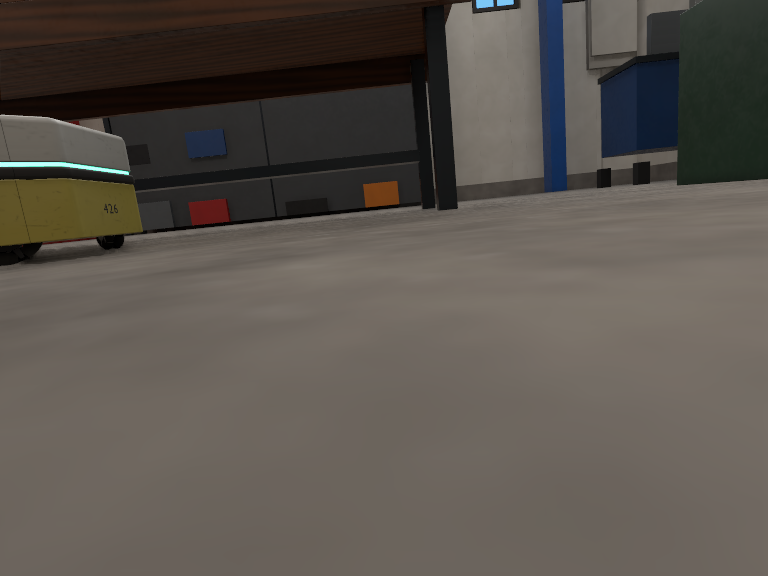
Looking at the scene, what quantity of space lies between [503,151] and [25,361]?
22.111ft

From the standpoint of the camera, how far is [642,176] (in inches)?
142.41

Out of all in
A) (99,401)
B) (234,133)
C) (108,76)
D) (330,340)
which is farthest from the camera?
(234,133)

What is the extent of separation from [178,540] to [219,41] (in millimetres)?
2300

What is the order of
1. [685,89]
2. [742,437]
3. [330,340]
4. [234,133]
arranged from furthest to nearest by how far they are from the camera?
[234,133], [685,89], [330,340], [742,437]

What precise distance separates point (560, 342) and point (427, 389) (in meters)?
0.039

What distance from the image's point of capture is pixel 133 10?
1455 millimetres

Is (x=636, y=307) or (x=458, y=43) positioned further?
(x=458, y=43)

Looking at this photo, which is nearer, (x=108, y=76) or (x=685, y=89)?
(x=685, y=89)

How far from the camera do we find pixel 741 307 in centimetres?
11.7

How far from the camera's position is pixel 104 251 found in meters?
1.009

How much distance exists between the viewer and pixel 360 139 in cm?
572.0

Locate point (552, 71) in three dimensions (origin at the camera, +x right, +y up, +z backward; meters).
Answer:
(2.170, 2.788, -5.670)

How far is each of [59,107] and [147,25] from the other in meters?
1.390

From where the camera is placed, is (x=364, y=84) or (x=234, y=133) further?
(x=234, y=133)

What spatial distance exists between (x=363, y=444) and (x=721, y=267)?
6.64 inches

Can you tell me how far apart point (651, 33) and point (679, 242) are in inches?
166.97

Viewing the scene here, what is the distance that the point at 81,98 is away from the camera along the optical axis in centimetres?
241.3

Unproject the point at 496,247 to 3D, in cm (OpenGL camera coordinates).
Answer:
(7.8, 2.8, -30.7)

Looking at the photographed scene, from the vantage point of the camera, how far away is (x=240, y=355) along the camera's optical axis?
120 mm

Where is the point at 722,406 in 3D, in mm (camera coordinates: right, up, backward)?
(53, -18, -69)

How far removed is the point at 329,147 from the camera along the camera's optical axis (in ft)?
18.831

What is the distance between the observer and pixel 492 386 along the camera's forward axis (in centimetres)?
8.4
